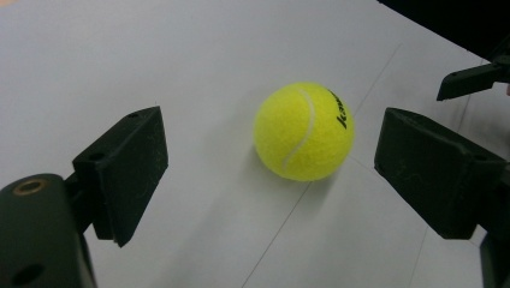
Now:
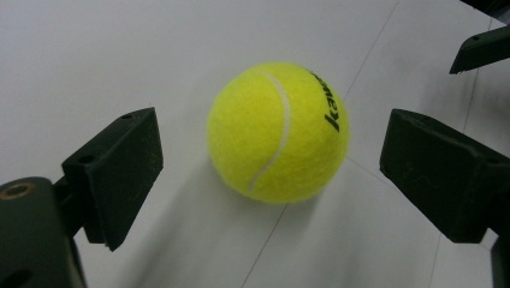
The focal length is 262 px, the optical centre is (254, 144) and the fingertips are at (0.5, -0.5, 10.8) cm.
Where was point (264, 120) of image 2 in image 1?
[297, 117]
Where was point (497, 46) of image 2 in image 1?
[471, 81]
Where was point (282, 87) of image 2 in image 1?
[309, 97]
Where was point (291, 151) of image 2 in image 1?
[314, 138]
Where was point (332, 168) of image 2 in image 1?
[341, 153]
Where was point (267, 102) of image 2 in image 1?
[299, 106]
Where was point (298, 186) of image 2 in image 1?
[317, 163]
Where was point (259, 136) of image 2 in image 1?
[293, 127]
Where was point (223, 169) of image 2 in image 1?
[265, 152]
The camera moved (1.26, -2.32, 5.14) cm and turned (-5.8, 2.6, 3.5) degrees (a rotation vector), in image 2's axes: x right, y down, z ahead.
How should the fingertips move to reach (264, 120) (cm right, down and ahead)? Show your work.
In image 1: (297, 117)
Lens distortion: small
With the camera's turn undone = (297, 117) rotated by (5.8, -2.6, -3.5) degrees = (283, 88)
Shift in y = 88 - 120 = -32 px
Pixels from centre = 88 - 144 = -56 px
Depth = (focal length · move down - pixels from centre · move ahead) / shift = (262 · (-2.32) - (-56) · 5.14) / (-32) = (-607.84 - (-287.84)) / (-32) = -320 / (-32) = 10.0 cm
Right of the camera = (x - centre x) · depth / focal length = (264 - 254) · 10.0 / 262 = 0.4 cm
Down from the camera = (y - centre y) · depth / focal length = (120 - 144) · 10.0 / 262 = -0.9 cm
Offset = (right, down, depth) - fingertips = (0.4, -0.9, 10.0) - (0.5, -0.5, 10.8) = (-0.1, -0.4, -0.8) cm
Between the fingers? yes
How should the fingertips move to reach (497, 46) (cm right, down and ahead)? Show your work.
In image 1: (471, 81)
Lens distortion: small
With the camera's turn undone = (471, 81) rotated by (5.8, -2.6, -3.5) degrees = (453, 42)
Shift in x = 453 - 497 = -44 px
Pixels from centre = 453 - 254 = 199 px
Depth = (focal length · move right - pixels from centre · move ahead) / shift = (262 · 1.26 - 199 · 5.14) / (-44) = (330.12 - 1022.86) / (-44) = -692.74 / (-44) = 15.7 cm
Right of the camera = (x - centre x) · depth / focal length = (497 - 254) · 15.7 / 262 = 14.6 cm
Down from the camera = (y - centre y) · depth / focal length = (46 - 144) · 15.7 / 262 = -5.9 cm
Offset = (right, down, depth) - fingertips = (14.6, -5.9, 15.7) - (0.5, -0.5, 10.8) = (14.1, -5.4, 4.9) cm
Between the fingers? no
